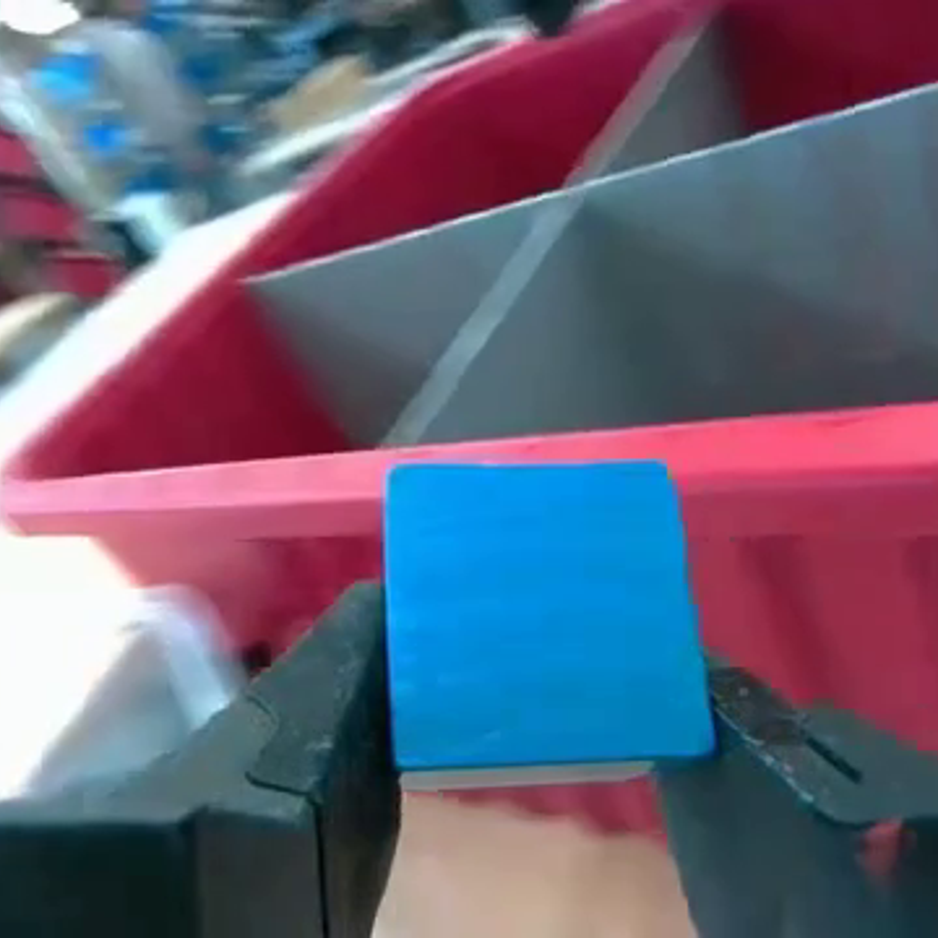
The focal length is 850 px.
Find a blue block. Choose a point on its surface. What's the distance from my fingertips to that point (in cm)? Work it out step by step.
Where the fingertips would meet: at (502, 624), depth: about 11.0 cm
Blue block: at (548, 665), depth: about 7.9 cm
Forward = object depth - fingertip depth = 7.9 - 11.0 = -3.1 cm
Right of the fingertips: about 0.1 cm
Down from the fingertips: about -0.1 cm
Distance = sqrt(forward^2 + right^2 + down^2) = sqrt((-3.1)^2 + 0.1^2 + (-0.1)^2) = 3.1 cm
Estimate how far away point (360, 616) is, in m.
0.095
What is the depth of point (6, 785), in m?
0.466
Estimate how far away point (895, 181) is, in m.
0.271
